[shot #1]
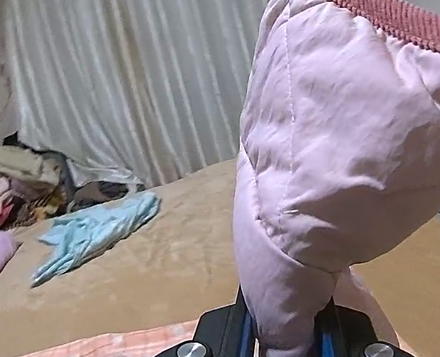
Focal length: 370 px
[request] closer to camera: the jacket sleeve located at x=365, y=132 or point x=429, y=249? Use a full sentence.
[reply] Of the two, the jacket sleeve located at x=365, y=132 and point x=429, y=249, the one nearest the camera is the jacket sleeve located at x=365, y=132.
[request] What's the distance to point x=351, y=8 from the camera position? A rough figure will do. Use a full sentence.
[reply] From the viewpoint of this photo, point x=351, y=8 is 86 millimetres away.
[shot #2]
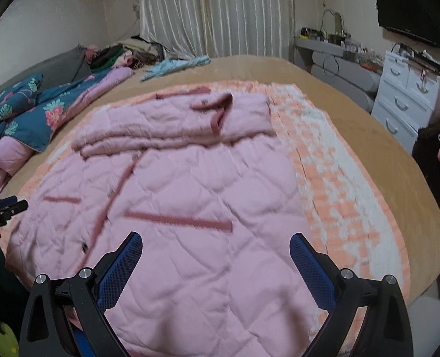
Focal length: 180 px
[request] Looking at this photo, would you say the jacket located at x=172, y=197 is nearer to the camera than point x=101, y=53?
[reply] yes
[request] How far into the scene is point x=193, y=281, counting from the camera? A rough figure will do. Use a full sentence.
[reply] Looking through the camera, point x=193, y=281 is about 156 millimetres away.
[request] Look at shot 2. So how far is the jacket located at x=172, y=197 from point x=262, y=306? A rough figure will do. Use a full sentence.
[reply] The distance of the jacket located at x=172, y=197 from point x=262, y=306 is about 173 millimetres.
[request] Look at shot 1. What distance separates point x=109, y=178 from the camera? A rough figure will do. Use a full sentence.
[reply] The distance from the camera to point x=109, y=178 is 2602 millimetres.
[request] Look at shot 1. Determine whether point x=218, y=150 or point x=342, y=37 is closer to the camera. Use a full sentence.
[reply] Between point x=342, y=37 and point x=218, y=150, the nearer to the camera turns out to be point x=342, y=37.
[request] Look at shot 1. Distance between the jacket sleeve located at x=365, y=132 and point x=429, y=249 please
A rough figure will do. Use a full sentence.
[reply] distance from the jacket sleeve located at x=365, y=132 to point x=429, y=249 is roughly 668 millimetres
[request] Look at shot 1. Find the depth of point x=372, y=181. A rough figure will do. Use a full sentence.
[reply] Seen from the camera, point x=372, y=181 lies at a depth of 74 millimetres.
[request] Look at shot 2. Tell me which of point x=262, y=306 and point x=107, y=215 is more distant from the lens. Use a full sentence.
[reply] Between point x=262, y=306 and point x=107, y=215, the one lying at greater depth is point x=107, y=215.
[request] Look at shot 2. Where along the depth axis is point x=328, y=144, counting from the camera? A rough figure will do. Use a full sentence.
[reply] Along the camera's viewing axis, point x=328, y=144 is 345 millimetres out.
